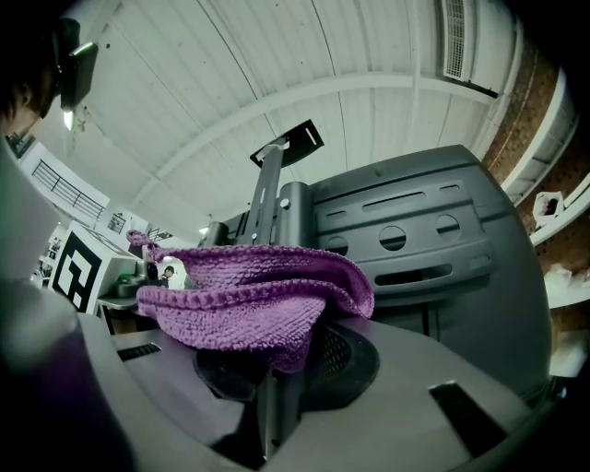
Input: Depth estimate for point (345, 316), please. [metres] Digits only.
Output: 0.085
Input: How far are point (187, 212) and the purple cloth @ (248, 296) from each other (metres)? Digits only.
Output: 3.222
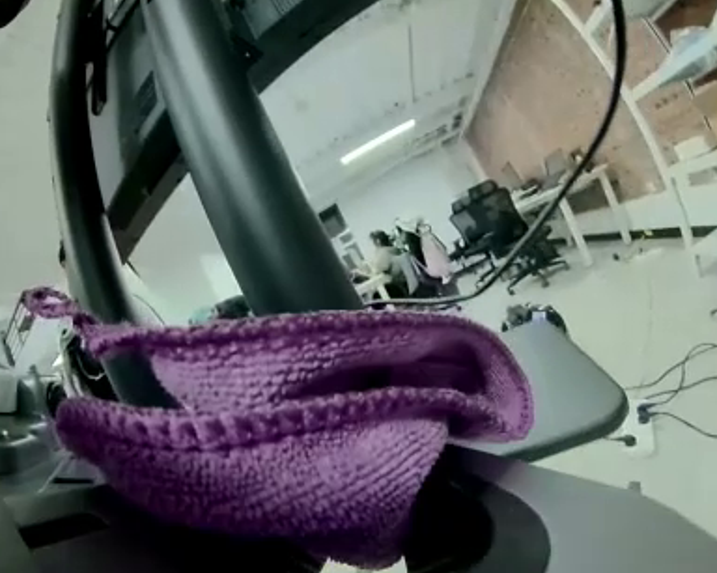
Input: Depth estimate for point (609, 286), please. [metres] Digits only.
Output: 1.456
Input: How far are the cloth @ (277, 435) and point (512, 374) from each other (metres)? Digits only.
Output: 0.080
